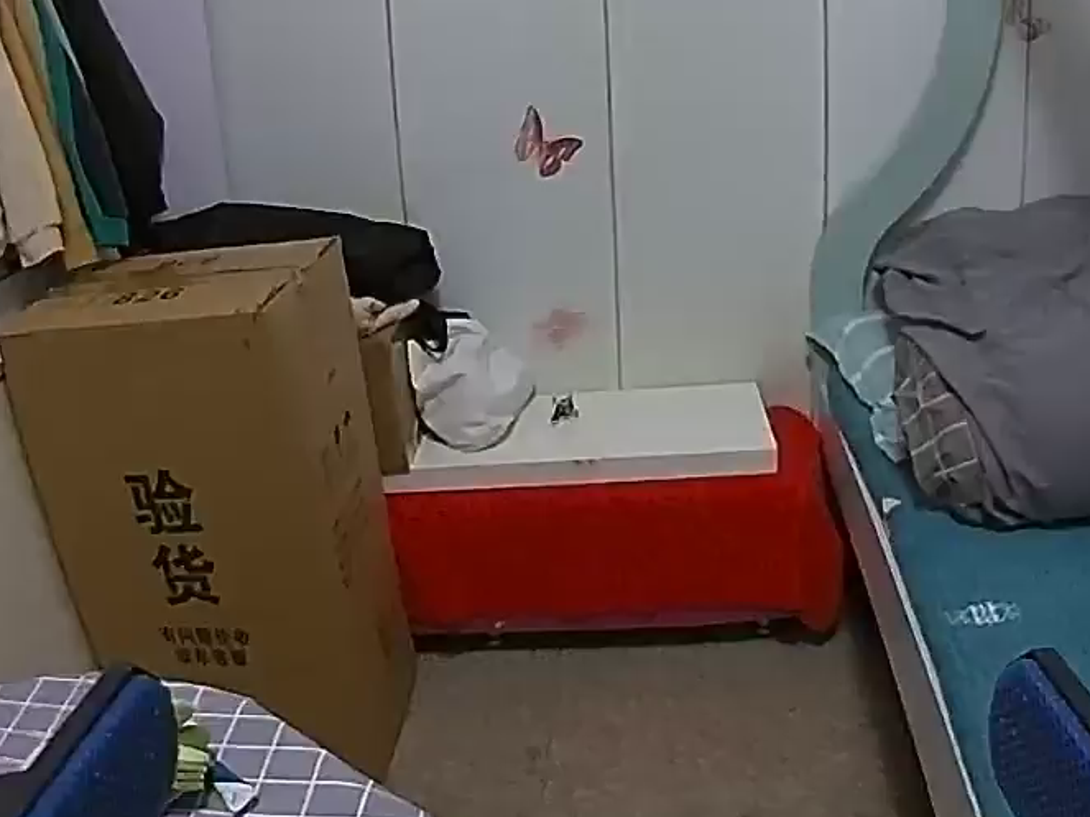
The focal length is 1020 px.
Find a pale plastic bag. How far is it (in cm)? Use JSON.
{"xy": [474, 385], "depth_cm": 177.4}
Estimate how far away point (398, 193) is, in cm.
187.3
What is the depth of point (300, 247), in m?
1.471
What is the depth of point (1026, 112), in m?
1.747
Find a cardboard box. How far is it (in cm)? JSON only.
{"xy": [382, 355], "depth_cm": 166.7}
